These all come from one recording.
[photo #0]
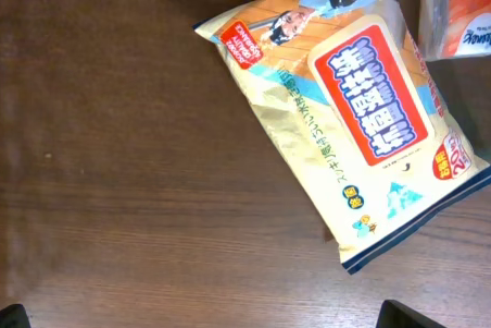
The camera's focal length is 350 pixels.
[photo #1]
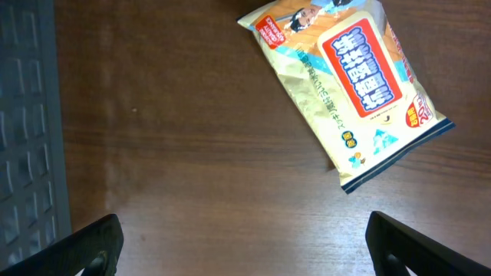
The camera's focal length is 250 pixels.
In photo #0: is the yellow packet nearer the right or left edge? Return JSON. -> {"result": "right"}
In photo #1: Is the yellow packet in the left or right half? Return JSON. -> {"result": "right"}
